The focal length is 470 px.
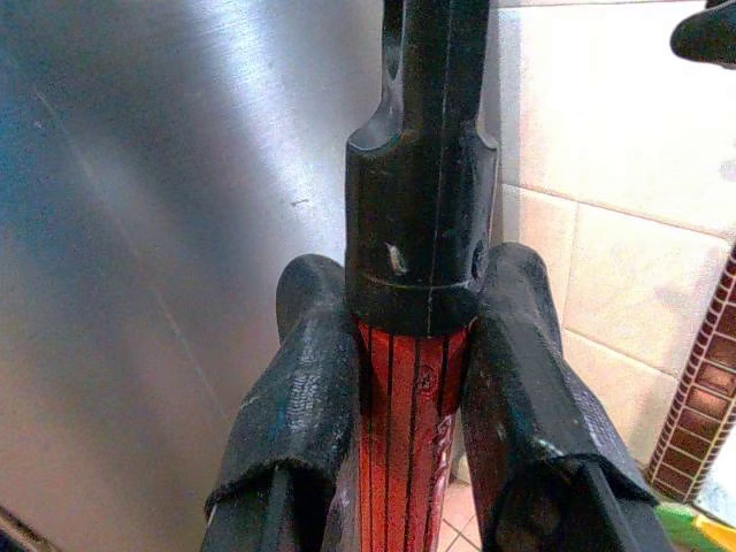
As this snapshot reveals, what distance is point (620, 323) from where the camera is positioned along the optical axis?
0.674 meters

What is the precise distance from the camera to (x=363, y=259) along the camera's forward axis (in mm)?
70

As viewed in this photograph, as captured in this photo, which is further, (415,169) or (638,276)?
(638,276)

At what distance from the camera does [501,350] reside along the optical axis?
0.068 meters

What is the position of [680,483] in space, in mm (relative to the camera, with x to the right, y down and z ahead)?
(494, 333, 732)

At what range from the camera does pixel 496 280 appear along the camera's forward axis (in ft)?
0.291

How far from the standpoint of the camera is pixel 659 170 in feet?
1.717

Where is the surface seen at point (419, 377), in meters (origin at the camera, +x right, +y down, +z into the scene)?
(0.008, 0.017, 0.077)

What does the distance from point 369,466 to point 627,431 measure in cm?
83.8

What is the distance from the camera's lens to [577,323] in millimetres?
733

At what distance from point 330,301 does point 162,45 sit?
270 millimetres

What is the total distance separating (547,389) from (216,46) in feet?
1.032

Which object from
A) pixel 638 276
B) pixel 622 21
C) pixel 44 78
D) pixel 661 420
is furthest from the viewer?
pixel 661 420

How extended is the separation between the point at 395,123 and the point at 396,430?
55 mm

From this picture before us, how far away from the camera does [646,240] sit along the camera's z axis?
1.898 ft

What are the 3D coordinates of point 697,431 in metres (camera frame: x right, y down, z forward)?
(0.474, 0.228, 0.665)

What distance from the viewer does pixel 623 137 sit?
1.755 feet

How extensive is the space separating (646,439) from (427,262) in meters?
0.864

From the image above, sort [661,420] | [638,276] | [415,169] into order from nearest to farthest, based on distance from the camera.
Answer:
1. [415,169]
2. [638,276]
3. [661,420]

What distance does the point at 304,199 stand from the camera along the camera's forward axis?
39.5 cm

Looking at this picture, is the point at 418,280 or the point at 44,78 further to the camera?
the point at 44,78

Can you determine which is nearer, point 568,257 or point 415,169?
point 415,169

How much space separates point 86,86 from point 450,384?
0.916 ft
